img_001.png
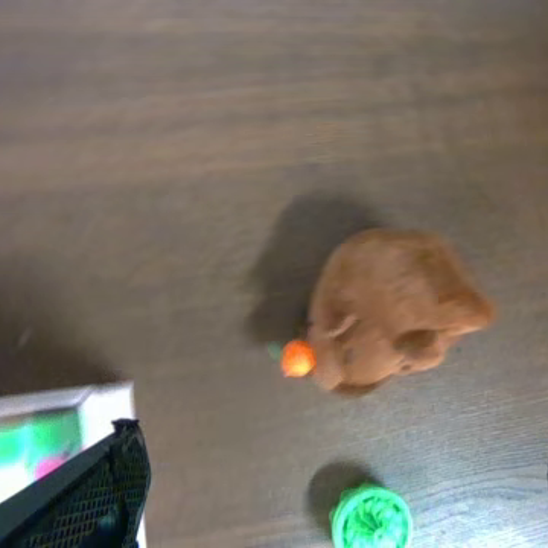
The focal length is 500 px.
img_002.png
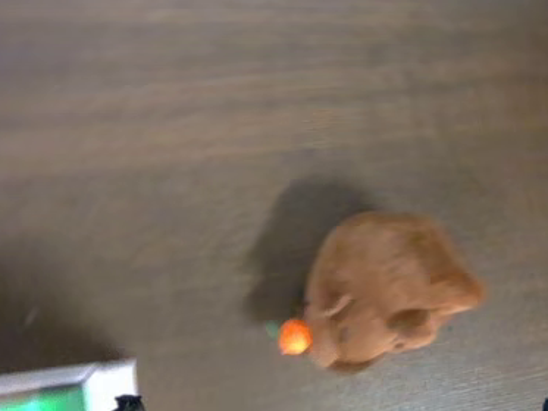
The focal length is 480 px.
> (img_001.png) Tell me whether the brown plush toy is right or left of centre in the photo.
Right.
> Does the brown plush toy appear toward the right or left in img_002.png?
Right.
